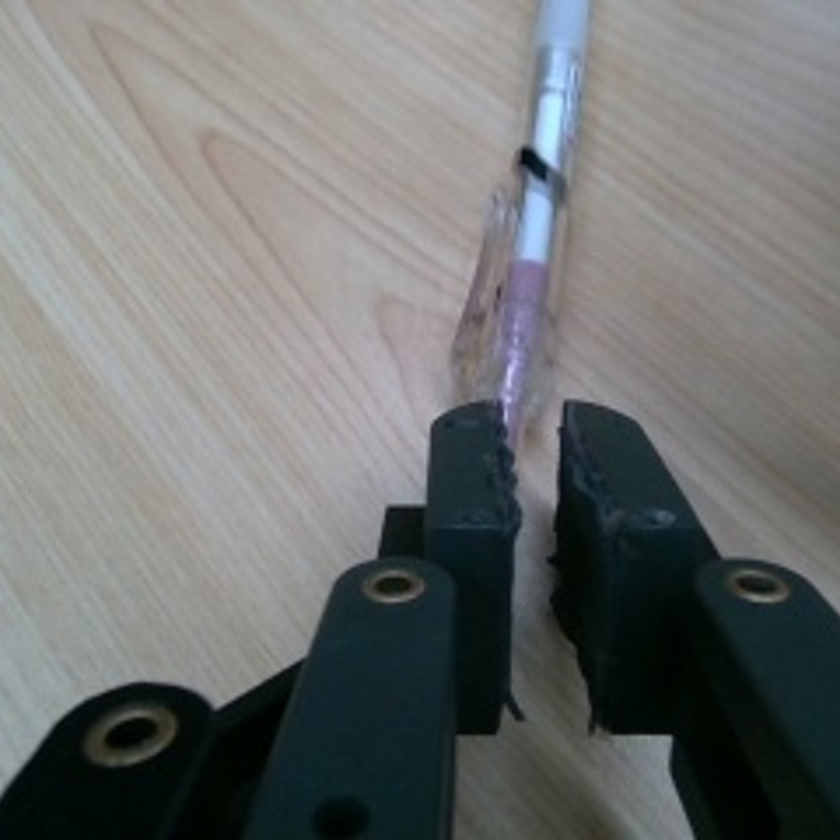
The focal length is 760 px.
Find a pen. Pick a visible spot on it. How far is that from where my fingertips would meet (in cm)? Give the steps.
Where the fingertips would meet: at (527, 463), depth ≈ 11.2 cm
Pen: at (526, 264), depth ≈ 13.5 cm
Ahead = object depth - fingertip depth = 13.5 - 11.2 = 2.3 cm
Right of the fingertips ≈ 0.2 cm
Down from the fingertips ≈ -3.4 cm
Straight-line distance = √(ahead² + right² + down²) = √(2.3² + 0.2² + (-3.4)²) = 4.1 cm
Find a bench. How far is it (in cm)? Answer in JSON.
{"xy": [47, 351], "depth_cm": 13.1}
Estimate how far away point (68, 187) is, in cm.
15.1
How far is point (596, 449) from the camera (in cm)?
8.5
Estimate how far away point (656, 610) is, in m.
0.07
